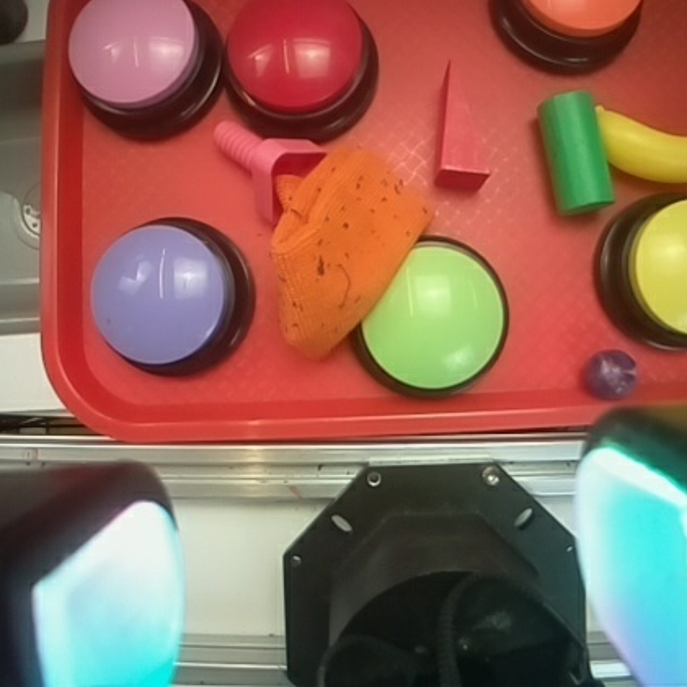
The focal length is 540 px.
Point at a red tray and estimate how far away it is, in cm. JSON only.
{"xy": [64, 379], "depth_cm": 28.9}
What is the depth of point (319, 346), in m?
0.25
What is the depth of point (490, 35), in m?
0.31
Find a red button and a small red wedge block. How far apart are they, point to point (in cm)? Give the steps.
Red button: at (297, 53), depth: about 27.0 cm
Small red wedge block: at (459, 136), depth: about 27.3 cm
Difference across the image: about 9.2 cm
Depth difference = 27.3 - 27.0 = 0.3 cm
Distance = sqrt(difference across the image^2 + depth difference^2) = sqrt(9.2^2 + 0.3^2) = 9.2 cm
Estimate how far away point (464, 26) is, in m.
0.31
